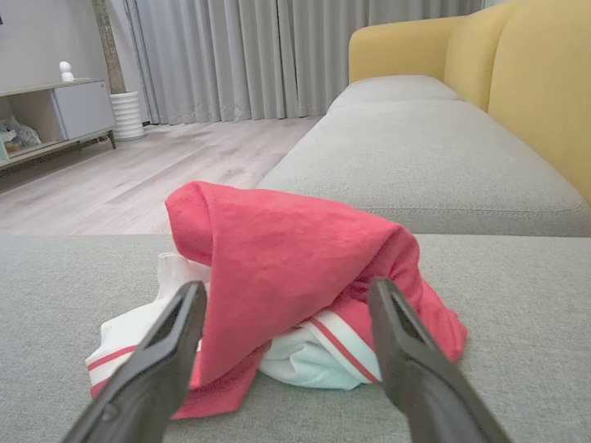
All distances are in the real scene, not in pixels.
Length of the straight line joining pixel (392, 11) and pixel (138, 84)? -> Around 2.39 m.
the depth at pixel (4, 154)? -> Around 2.15 m.
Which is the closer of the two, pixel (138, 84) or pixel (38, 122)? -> Pixel (38, 122).
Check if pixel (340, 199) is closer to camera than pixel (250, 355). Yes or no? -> No.
